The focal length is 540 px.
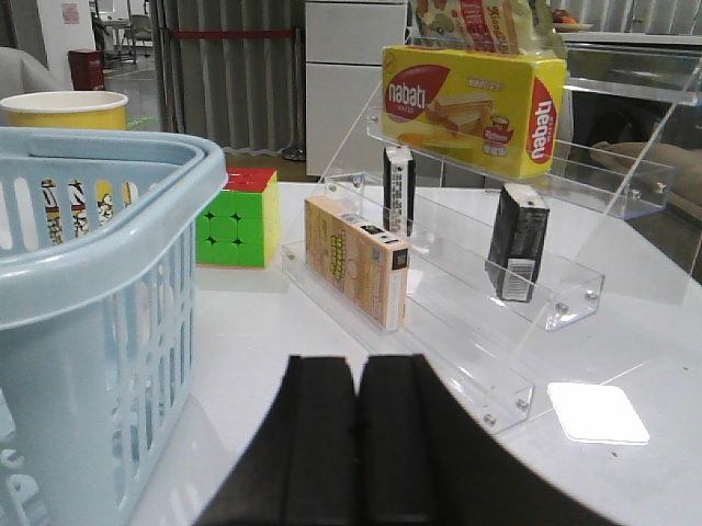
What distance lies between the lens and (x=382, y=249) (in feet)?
1.494

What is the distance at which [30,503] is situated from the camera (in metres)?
0.247

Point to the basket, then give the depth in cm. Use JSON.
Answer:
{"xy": [99, 318], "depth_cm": 22.0}

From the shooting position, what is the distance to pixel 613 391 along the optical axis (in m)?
0.426

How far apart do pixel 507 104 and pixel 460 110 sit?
0.172 ft

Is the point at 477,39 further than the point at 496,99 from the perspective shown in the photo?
Yes

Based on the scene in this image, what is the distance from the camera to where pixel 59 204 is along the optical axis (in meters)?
0.382

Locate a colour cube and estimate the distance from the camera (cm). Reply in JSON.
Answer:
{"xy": [235, 217], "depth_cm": 58.1}

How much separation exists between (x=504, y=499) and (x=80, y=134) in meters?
0.381

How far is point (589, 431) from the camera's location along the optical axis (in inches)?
15.12

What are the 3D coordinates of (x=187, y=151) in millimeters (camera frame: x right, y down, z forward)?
(-105, -65, 356)

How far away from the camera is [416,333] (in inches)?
19.40

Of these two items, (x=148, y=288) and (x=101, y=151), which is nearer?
(x=148, y=288)

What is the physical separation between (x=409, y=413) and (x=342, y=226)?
41.5cm

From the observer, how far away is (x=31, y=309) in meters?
0.181

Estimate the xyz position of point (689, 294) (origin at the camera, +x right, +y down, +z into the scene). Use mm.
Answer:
(366, 47, 583)

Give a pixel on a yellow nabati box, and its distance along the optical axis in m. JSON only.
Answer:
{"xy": [472, 93], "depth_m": 0.453}

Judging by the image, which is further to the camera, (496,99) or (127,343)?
(496,99)

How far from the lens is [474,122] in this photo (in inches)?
18.08

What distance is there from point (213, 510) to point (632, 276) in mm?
626
